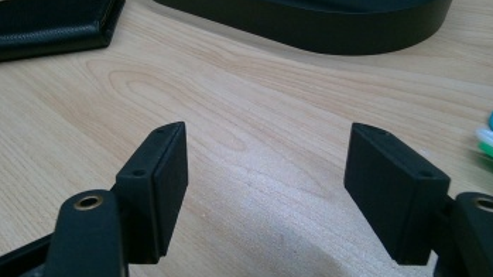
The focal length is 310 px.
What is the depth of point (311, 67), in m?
0.203
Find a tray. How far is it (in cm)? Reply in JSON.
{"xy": [349, 4], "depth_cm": 25.4}
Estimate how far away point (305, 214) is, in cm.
13.2
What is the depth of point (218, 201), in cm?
14.1
